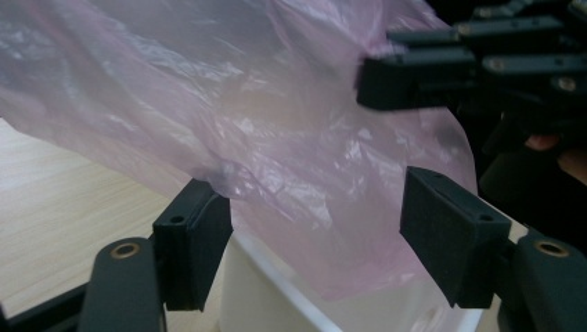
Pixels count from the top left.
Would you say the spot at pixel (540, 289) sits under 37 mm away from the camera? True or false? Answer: false
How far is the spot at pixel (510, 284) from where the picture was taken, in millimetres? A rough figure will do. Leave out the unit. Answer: 66
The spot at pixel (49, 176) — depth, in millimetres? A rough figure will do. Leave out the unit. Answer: 306
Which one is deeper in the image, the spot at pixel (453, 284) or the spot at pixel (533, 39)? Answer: spot at pixel (533, 39)
